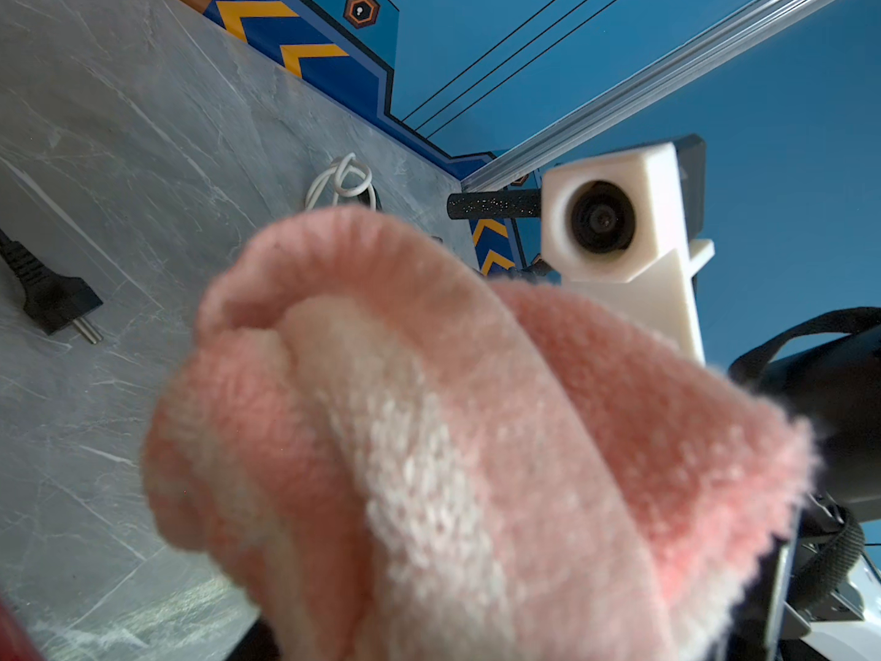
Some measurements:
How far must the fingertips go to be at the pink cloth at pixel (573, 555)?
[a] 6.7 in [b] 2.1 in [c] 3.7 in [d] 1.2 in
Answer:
b
